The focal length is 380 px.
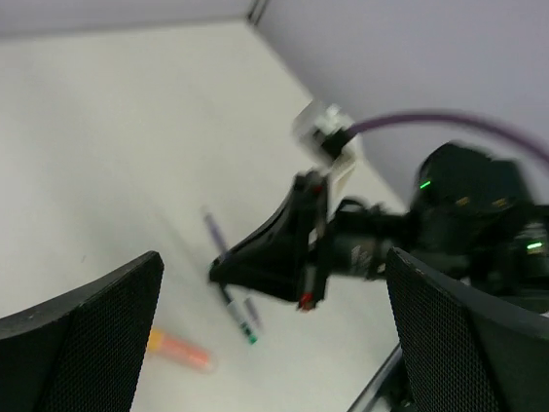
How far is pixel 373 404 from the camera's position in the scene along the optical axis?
0.50 m

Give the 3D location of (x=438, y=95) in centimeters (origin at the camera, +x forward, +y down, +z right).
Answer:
(71.6, -20.7, 30.9)

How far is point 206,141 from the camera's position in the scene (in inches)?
23.48

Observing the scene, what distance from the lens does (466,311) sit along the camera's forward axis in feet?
0.28

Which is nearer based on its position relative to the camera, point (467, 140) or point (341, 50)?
point (467, 140)

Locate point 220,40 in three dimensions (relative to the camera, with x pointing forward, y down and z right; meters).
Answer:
(0.739, -0.320, -0.105)

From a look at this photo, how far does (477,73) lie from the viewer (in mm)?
659

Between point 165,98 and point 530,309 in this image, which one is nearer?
point 530,309

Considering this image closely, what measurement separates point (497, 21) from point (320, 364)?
1.963 feet

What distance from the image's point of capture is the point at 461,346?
0.09 m

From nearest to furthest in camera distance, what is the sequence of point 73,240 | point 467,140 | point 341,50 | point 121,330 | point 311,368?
point 121,330 → point 73,240 → point 311,368 → point 467,140 → point 341,50

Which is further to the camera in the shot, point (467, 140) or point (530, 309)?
point (467, 140)

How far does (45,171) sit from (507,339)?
50.9 cm

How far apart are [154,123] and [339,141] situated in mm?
395

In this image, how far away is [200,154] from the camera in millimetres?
578

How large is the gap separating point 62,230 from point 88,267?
0.175ft

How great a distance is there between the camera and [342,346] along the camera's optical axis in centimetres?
52.4

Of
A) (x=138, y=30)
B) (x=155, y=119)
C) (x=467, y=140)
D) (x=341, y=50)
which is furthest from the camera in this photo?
(x=341, y=50)

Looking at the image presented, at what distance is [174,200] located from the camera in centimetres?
52.0

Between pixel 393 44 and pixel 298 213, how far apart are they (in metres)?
0.60

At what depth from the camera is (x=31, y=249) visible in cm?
41.1

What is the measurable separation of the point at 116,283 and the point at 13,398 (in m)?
0.04

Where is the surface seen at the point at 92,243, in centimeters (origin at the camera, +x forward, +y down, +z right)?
(44.3, 4.3, -21.2)
